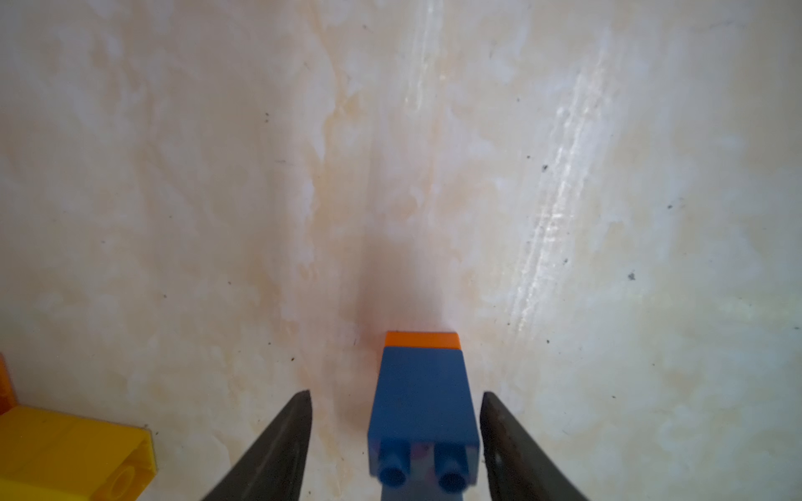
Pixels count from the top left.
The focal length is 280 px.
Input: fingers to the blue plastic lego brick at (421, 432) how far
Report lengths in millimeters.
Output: 17
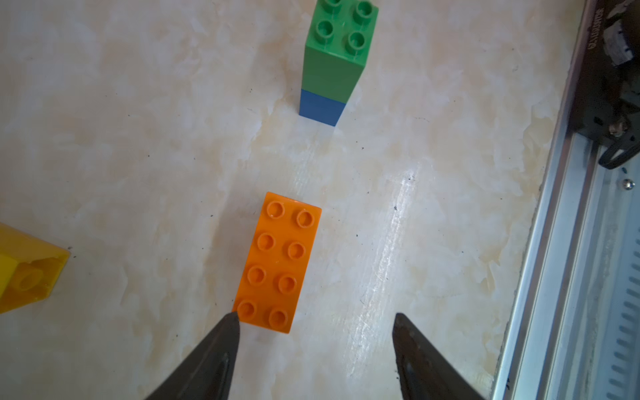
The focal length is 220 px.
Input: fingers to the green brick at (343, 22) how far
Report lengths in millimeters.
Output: 133
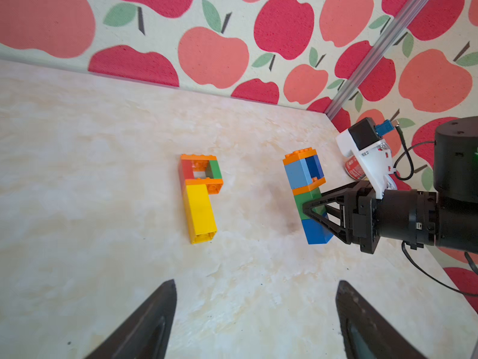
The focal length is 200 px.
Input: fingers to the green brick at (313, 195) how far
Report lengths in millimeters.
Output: 222
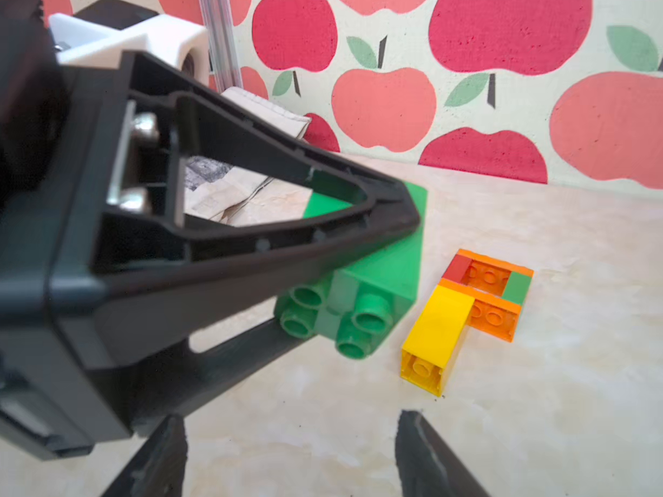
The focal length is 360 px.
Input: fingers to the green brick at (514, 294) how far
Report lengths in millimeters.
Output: 280
